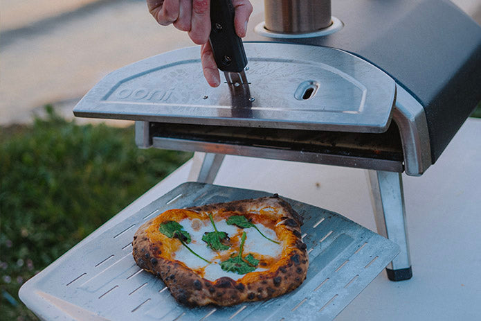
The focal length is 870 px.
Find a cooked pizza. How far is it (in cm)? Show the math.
Pixel: (225, 251)
Edges: (133, 254), (305, 248)
Apparent span = sqrt((305 - 133)^2 + (254 - 248)^2) = 172 px
Physical span: about 21.5 cm
Depth = focal length * physical span / apparent span = 870 * 21.5 / 172 = 108.8 cm
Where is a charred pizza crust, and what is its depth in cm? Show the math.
Pixel: (228, 285)
Edges: (142, 267), (305, 247)
Apparent span = sqrt((305 - 142)^2 + (267 - 247)^2) = 164 px
Physical span: about 19.7 cm
Depth = focal length * physical span / apparent span = 870 * 19.7 / 164 = 104.5 cm
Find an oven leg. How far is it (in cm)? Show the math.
Pixel: (392, 219)
Edges: (380, 170), (403, 279)
Apparent span = sqrt((403 - 380)^2 + (279 - 170)^2) = 111 px
Physical span: about 15.5 cm
Depth = focal length * physical span / apparent span = 870 * 15.5 / 111 = 121.5 cm
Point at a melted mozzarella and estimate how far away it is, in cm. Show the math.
Pixel: (212, 256)
Edges: (174, 253), (281, 245)
Apparent span = sqrt((281 - 174)^2 + (253 - 245)^2) = 107 px
Physical span: about 13.5 cm
Depth = focal length * physical span / apparent span = 870 * 13.5 / 107 = 109.8 cm
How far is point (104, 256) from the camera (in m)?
1.129
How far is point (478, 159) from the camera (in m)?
1.585
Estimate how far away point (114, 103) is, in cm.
119.3
